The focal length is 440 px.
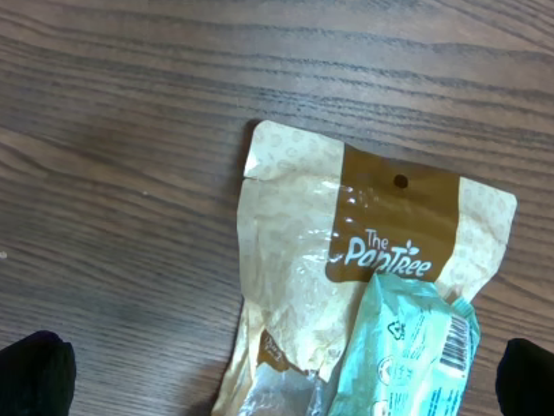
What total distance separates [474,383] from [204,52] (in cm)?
24.7

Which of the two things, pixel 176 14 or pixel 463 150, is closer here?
pixel 176 14

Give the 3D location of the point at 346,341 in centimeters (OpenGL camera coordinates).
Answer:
(3.2, -6.2, -20.4)

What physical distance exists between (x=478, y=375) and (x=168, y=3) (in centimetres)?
27.1

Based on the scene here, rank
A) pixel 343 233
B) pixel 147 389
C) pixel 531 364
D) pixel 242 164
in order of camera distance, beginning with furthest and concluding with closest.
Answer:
1. pixel 147 389
2. pixel 242 164
3. pixel 343 233
4. pixel 531 364

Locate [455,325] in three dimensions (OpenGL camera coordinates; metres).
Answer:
(0.087, -0.057, -0.216)

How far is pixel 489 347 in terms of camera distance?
10.45 inches

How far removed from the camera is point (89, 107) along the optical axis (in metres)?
0.21

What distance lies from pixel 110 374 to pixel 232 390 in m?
0.07

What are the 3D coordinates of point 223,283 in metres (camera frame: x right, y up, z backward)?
(-0.028, -0.040, -0.235)

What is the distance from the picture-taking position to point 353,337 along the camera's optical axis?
202mm

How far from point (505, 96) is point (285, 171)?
12.9cm

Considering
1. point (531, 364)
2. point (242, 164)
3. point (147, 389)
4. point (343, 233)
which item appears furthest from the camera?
point (147, 389)

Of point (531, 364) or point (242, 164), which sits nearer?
point (531, 364)

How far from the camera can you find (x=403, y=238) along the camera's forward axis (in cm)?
20.9

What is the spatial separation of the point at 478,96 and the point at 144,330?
215mm

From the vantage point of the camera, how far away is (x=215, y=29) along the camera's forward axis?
207 mm

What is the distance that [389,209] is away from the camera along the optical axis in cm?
20.7

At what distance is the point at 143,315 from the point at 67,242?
54 millimetres

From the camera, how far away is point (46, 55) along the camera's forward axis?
0.20m

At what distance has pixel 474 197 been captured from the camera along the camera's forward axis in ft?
0.77

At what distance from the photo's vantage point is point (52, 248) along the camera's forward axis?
22.0 centimetres

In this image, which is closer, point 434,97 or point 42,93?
point 42,93
